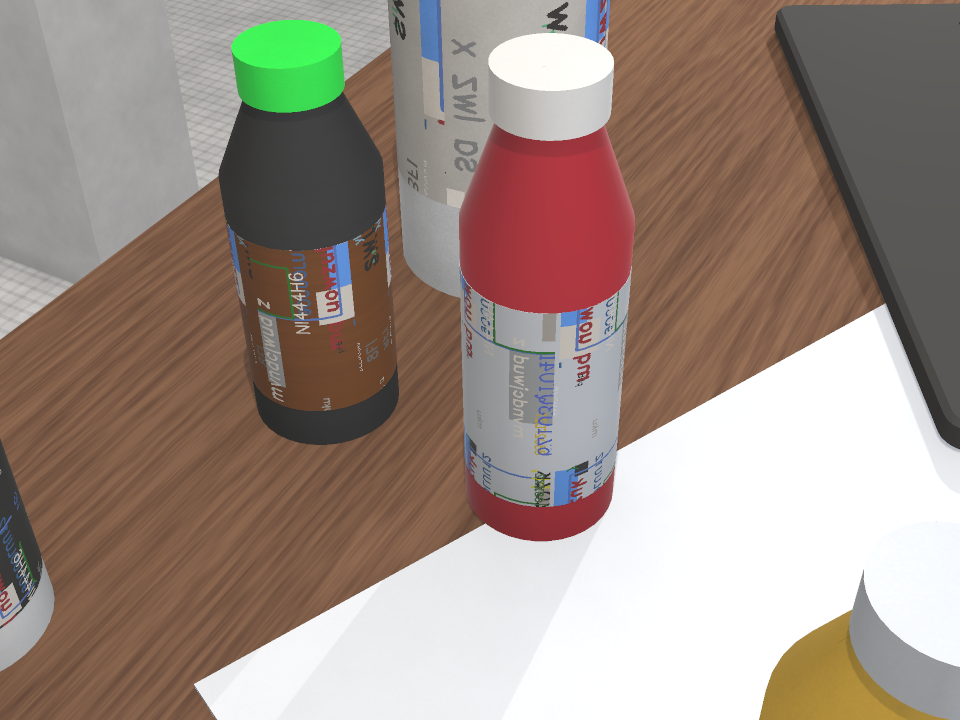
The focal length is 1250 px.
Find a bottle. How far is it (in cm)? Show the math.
Location: (544, 292)
Endpoints: (460, 287), (629, 287)
Apparent span = 629 - 460 = 169 px
Actual span ≈ 4.4 cm
Distance from the camera = focal length * actual span / apparent span = 1250 * 4.4 / 169 = 32.5 cm
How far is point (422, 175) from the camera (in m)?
0.44
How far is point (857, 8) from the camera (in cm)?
62.6
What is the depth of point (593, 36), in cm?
41.5
